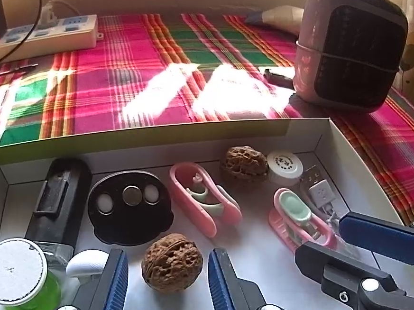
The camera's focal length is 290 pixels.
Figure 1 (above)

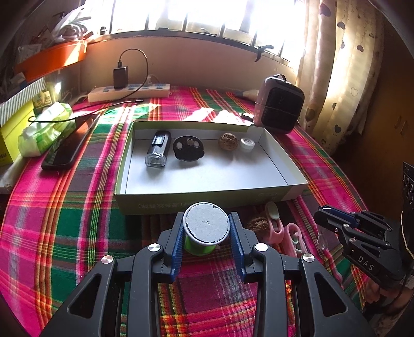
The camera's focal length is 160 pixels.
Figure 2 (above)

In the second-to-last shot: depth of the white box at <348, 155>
177 millimetres
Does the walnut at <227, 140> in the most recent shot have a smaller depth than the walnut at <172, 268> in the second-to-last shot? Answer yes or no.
No
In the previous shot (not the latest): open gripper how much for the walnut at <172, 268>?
30 millimetres
